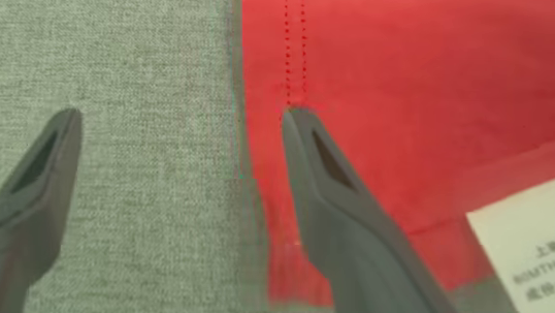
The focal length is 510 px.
Is the point at (x=326, y=187) nearer to the point the photo was taken from than the hem @ (x=285, y=25)? True or false?
True

What distance separates the point at (x=326, y=187) from the hem @ (x=285, y=25)?
87 mm

What's the depth of the point at (x=99, y=55) in this frame?
155 mm

Judging from the image, how far is the point at (x=125, y=134) from the point at (x=325, y=73)?
65 mm

From where this photo was taken, how far away is the point at (x=92, y=275)?
134 mm

Let me know the depth of the point at (x=325, y=73).
158 mm

